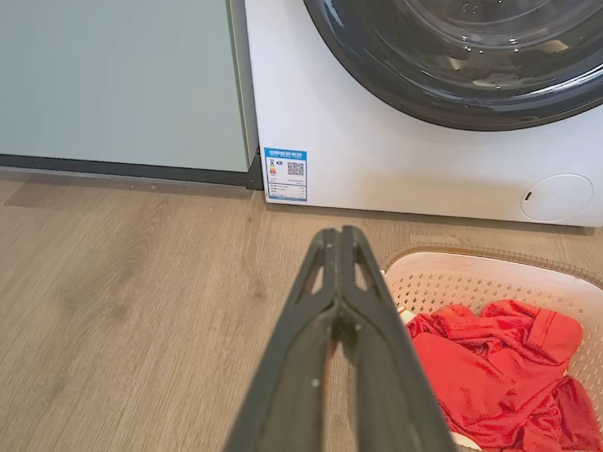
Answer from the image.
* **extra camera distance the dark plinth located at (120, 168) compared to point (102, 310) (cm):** 12
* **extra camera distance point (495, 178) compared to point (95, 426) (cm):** 9
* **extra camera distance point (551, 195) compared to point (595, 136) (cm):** 9
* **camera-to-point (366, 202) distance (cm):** 70
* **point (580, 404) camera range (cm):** 46
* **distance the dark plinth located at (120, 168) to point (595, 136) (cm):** 77
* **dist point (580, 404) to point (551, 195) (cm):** 32
